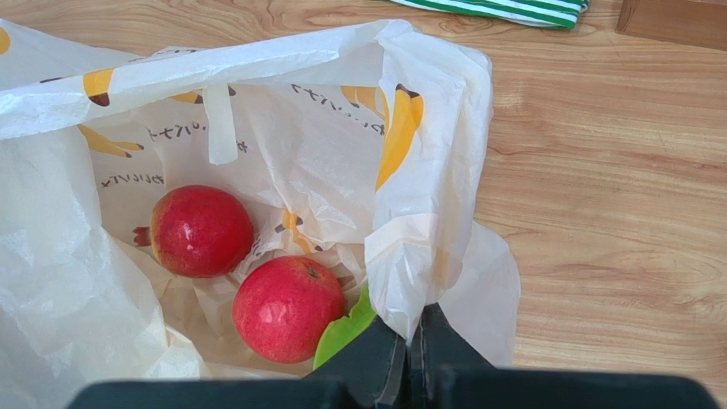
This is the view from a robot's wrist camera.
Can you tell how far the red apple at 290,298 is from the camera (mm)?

309

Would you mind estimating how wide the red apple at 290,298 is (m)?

0.067

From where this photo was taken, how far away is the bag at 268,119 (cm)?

27.9

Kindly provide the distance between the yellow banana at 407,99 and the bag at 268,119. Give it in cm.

17.4

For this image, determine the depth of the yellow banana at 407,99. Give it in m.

0.134

